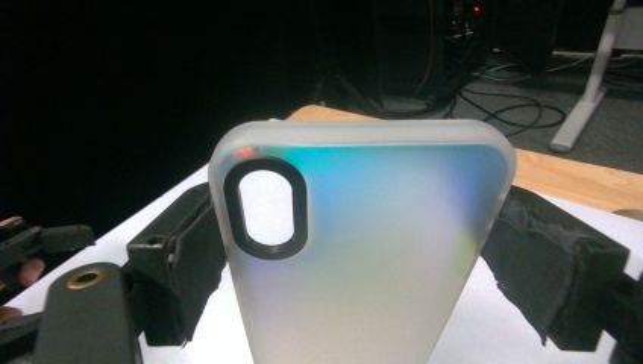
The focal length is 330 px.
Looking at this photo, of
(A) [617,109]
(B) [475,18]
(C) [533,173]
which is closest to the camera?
(C) [533,173]

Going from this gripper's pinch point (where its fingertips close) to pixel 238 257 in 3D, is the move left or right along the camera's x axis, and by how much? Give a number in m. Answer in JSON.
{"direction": "left", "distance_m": 0.029}

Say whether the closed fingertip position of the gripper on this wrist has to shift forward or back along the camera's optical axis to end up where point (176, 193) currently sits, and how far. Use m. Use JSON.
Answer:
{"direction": "forward", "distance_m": 0.406}

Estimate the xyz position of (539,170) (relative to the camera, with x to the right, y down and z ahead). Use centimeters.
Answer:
(27.4, -1.3, 41.0)

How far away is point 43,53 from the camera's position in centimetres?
72.4

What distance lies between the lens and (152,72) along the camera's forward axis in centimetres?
95.5

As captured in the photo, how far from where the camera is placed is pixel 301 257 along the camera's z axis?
8.1 centimetres

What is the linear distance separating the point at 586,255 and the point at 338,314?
61mm

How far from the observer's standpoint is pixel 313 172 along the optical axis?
6.8 centimetres

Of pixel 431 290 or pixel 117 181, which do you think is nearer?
pixel 431 290

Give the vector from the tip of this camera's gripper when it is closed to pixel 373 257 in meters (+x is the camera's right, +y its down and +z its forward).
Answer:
(0.004, 0.012, -0.030)

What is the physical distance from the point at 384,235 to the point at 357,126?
0.03m

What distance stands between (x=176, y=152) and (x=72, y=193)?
1.066 feet

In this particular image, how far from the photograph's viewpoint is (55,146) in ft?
2.57

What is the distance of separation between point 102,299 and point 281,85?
1519 millimetres

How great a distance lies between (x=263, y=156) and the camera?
6.7 cm

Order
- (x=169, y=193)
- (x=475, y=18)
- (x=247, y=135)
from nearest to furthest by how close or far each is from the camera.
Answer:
(x=247, y=135)
(x=169, y=193)
(x=475, y=18)

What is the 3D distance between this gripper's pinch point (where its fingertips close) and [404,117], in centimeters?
164.1

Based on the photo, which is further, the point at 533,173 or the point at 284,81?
the point at 284,81

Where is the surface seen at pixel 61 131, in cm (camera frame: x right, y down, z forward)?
(-62.3, -12.0, 78.6)

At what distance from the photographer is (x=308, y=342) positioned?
10.4cm

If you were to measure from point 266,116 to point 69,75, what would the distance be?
0.77 meters

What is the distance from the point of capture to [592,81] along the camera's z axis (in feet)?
4.43

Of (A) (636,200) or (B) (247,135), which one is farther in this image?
(A) (636,200)

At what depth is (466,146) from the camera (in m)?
0.07

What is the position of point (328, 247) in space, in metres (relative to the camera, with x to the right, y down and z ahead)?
(0.002, 0.016, 0.080)

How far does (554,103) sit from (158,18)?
5.391ft
